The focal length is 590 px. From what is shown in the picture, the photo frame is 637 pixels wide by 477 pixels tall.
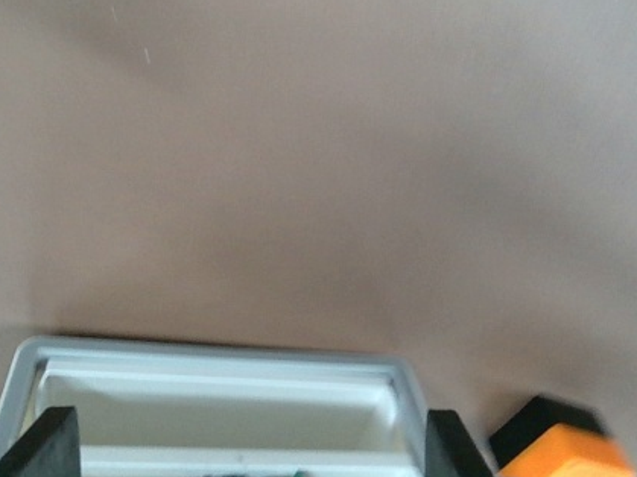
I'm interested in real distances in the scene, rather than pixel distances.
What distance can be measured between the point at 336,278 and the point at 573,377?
246mm

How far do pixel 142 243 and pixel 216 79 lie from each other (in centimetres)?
12.2

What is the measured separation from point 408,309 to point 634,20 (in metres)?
0.232

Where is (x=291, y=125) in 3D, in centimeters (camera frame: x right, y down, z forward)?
(-1.6, -6.5, 33.6)

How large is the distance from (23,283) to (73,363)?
6.5 centimetres

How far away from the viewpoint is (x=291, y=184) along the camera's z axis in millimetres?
361

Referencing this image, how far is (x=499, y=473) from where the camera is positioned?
0.534 meters

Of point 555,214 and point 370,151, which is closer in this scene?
point 370,151

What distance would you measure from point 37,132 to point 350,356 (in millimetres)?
275

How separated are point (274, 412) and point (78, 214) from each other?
8.43 inches

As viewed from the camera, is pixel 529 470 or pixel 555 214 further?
pixel 529 470

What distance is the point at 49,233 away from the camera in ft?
1.180

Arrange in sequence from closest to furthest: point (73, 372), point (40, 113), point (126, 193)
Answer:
1. point (40, 113)
2. point (126, 193)
3. point (73, 372)

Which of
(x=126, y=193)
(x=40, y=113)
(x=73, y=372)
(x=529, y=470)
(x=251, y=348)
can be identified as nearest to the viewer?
(x=40, y=113)

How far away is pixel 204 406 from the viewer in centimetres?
44.3

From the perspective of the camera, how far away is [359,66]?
320 mm

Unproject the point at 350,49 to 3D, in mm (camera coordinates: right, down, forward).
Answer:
(17, -101, 313)

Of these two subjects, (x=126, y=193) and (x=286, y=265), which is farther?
(x=286, y=265)

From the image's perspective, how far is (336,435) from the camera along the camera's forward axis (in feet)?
1.596

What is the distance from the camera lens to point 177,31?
0.970 ft

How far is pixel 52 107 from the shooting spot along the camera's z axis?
311mm

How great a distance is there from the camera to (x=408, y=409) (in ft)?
1.426

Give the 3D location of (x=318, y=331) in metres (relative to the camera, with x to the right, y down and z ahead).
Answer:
(-0.001, 0.069, 0.443)
